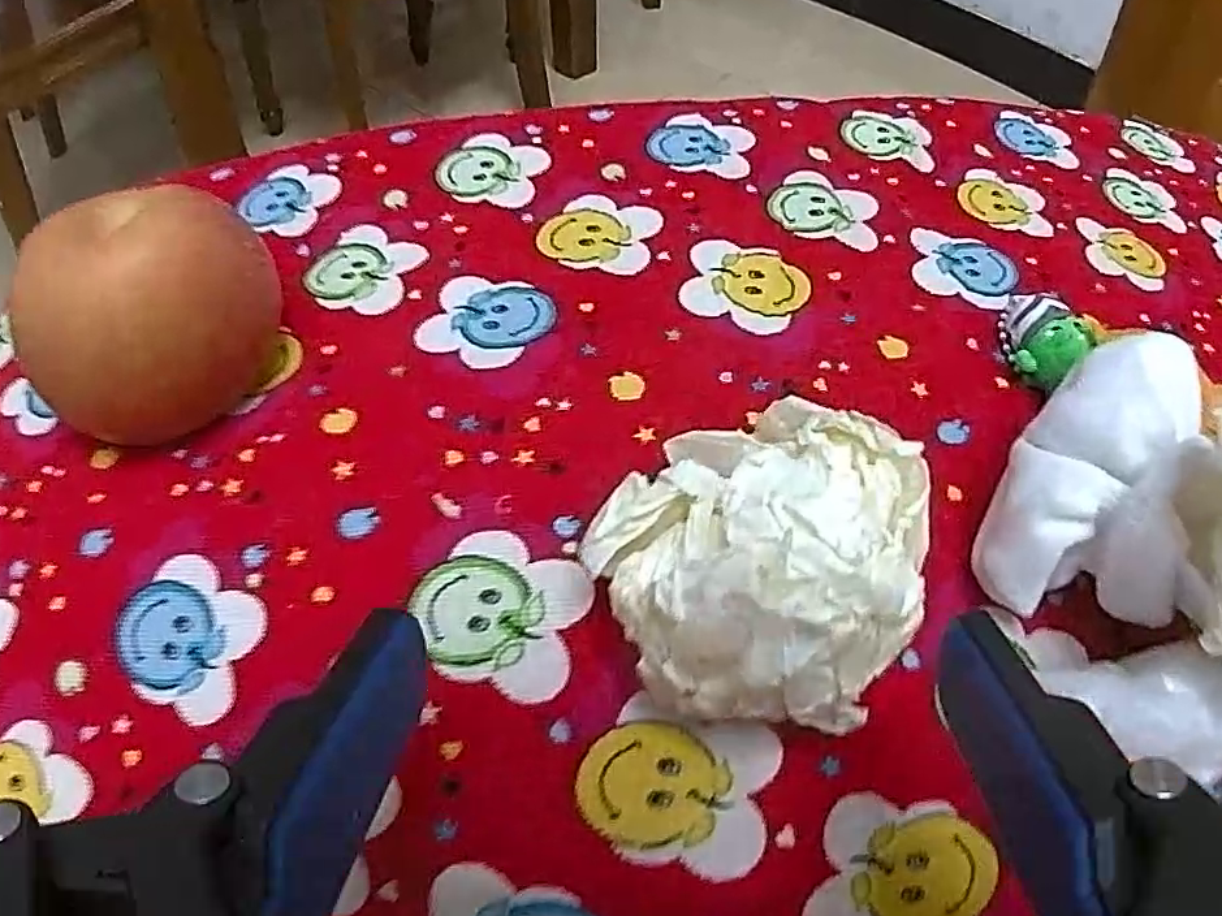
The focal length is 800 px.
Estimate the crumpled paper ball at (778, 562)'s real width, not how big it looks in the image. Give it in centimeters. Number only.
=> 5.9
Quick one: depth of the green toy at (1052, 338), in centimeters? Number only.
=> 20.4
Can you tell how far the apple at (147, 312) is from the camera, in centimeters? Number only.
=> 15.5
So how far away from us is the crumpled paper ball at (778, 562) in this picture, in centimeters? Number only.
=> 11.7
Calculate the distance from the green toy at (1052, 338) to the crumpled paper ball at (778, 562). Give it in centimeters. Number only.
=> 12.9
